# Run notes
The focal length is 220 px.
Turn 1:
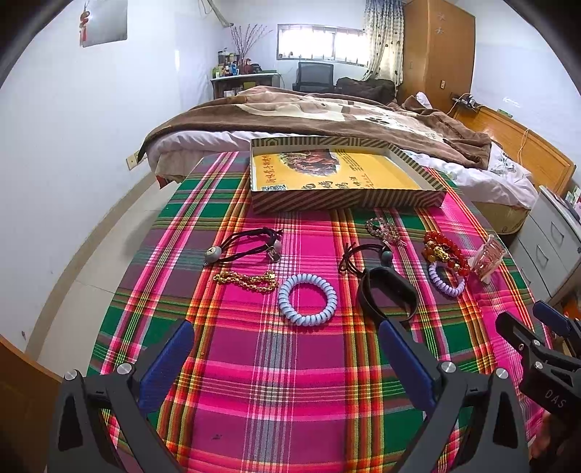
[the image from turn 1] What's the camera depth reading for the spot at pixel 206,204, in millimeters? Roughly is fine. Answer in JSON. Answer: {"value_mm": 310}
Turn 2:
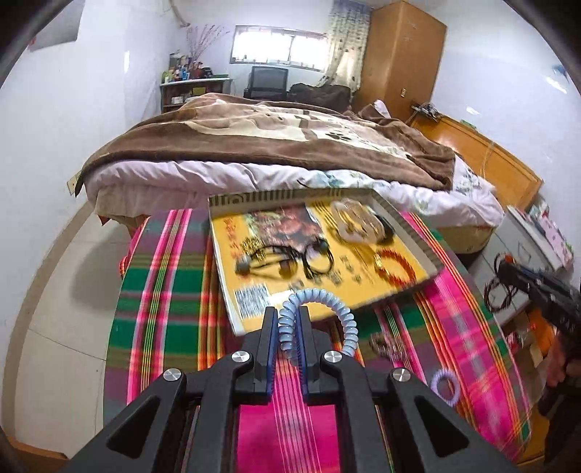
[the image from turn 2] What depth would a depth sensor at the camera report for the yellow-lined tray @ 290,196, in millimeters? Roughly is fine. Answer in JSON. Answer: {"value_mm": 383}
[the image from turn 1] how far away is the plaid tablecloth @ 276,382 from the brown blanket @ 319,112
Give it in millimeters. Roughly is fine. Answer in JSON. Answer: {"value_mm": 1175}
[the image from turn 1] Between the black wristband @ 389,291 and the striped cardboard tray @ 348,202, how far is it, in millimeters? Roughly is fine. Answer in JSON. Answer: {"value_mm": 141}
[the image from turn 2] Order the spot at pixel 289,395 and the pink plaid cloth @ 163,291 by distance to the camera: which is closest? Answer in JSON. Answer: {"value": "spot at pixel 289,395"}
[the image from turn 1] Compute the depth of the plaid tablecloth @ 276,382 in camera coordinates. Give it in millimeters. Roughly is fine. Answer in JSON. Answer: {"value_mm": 150}
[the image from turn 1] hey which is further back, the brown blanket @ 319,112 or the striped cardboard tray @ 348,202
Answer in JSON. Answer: {"value": "brown blanket"}
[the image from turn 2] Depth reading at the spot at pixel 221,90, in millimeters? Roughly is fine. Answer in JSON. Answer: {"value_mm": 1872}
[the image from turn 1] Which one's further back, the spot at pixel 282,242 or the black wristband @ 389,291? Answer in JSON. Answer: {"value": "spot at pixel 282,242"}
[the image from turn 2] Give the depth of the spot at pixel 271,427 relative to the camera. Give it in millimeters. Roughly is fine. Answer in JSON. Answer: {"value_mm": 156}
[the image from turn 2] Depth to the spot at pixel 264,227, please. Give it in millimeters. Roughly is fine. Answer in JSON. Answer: {"value_mm": 340}
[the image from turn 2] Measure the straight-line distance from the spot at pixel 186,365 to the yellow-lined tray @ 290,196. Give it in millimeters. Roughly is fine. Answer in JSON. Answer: {"value_mm": 308}
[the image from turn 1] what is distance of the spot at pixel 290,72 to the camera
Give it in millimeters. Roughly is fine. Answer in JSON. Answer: {"value_mm": 2093}
